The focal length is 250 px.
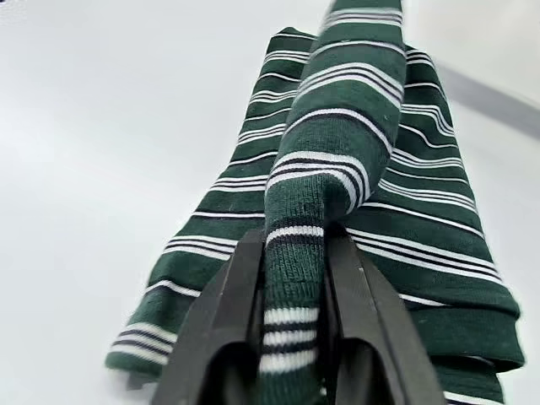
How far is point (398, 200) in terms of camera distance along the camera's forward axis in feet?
0.400

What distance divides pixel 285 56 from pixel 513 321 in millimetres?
199

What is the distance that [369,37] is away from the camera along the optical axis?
11.2cm

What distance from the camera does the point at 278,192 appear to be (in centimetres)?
7.4

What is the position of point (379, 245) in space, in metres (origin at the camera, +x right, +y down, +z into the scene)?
(0.042, 0.012, 0.107)

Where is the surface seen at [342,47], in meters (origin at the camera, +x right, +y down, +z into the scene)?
(0.028, -0.073, 0.111)

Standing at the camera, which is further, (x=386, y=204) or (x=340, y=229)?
(x=386, y=204)

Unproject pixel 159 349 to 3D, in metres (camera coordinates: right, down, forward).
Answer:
(-0.039, 0.044, 0.085)

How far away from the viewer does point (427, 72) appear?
0.606ft

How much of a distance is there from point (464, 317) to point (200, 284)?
9.5 cm

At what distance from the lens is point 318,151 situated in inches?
3.16

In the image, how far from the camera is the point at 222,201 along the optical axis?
0.397 feet

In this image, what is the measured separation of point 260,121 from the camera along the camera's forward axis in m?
0.159

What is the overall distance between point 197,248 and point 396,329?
7.7 centimetres

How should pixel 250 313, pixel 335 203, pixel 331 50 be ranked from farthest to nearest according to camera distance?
pixel 331 50
pixel 335 203
pixel 250 313

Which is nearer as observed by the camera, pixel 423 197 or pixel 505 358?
pixel 505 358

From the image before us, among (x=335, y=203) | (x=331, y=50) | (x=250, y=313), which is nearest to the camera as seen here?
(x=250, y=313)

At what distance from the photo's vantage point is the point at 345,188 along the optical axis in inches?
3.08

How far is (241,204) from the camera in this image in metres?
0.119

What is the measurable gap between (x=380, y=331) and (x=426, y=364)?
0.010 meters

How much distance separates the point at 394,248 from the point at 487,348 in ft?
0.140

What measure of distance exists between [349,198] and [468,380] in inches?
2.78

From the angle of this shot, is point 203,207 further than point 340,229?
Yes
